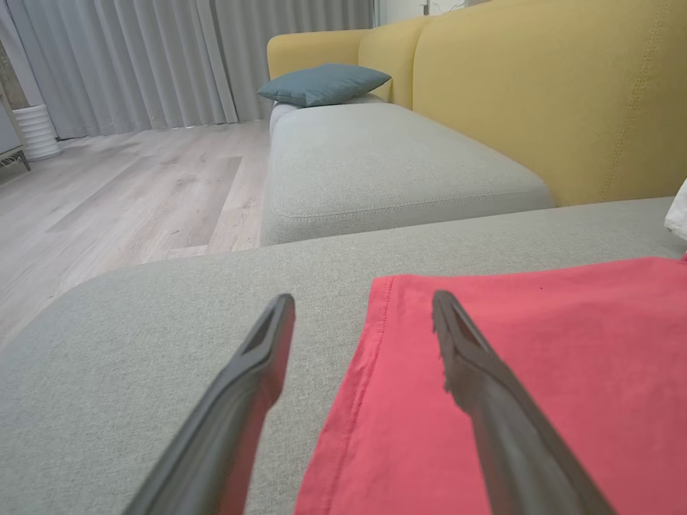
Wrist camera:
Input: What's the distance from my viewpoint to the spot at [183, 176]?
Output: 201.8 cm
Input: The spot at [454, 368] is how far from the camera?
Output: 8.1 cm
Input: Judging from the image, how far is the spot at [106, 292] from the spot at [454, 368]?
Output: 41.1 cm
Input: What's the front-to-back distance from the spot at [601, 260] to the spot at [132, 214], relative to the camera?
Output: 124.5 cm
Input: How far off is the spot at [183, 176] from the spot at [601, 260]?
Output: 209.6 cm
